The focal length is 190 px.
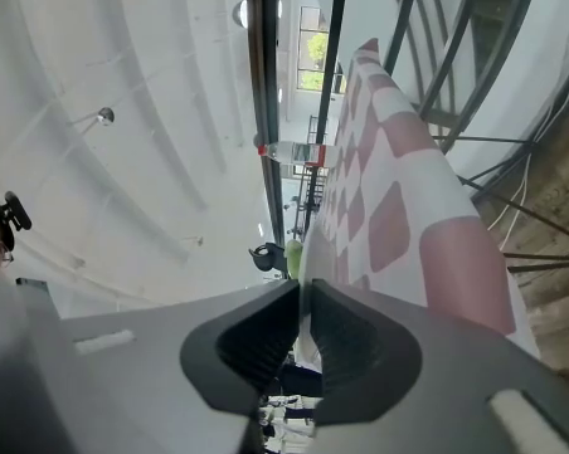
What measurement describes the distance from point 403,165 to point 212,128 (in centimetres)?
545.9

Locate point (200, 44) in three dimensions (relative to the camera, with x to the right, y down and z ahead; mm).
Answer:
(-1990, -3803, 2866)

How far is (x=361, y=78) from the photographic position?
253 mm

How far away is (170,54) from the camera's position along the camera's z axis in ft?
8.083

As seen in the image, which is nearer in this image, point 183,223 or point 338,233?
point 338,233

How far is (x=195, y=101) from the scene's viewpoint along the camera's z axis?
11.995 ft

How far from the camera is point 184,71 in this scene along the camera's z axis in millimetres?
2958

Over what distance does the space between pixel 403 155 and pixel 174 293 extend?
17.222ft

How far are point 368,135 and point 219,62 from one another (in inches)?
216.43

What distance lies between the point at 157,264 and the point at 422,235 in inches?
182.32

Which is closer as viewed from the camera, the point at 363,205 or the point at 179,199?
the point at 363,205

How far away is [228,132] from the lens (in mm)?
5192

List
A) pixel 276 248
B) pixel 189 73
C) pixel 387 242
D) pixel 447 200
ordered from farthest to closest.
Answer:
pixel 189 73 → pixel 276 248 → pixel 387 242 → pixel 447 200

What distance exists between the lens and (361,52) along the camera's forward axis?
0.307 m

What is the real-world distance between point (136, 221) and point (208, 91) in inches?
132.28

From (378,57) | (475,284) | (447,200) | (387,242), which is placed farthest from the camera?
(378,57)

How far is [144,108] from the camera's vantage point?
8.487 ft

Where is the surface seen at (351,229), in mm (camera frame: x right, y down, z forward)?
(108, 6, 296)

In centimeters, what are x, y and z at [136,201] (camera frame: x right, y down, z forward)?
(-265.2, -34.6, 301.9)

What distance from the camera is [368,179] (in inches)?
8.84

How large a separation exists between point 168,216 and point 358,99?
4495 millimetres

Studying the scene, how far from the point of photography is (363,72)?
0.824ft

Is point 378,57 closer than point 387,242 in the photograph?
No
